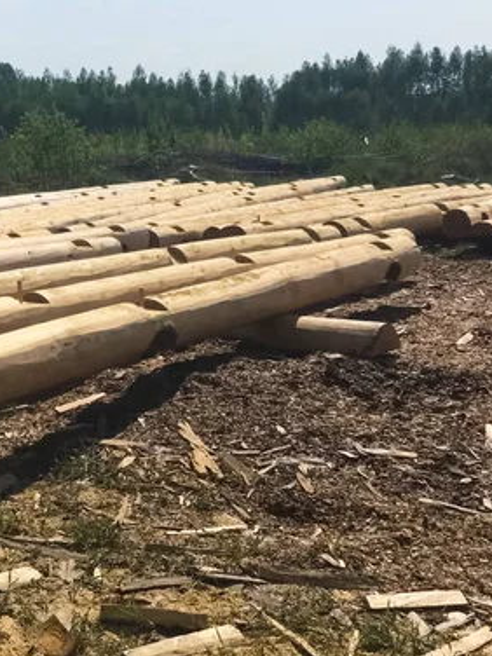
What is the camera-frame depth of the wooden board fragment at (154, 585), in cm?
398.6
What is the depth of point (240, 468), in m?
5.256
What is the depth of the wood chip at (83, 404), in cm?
628.1
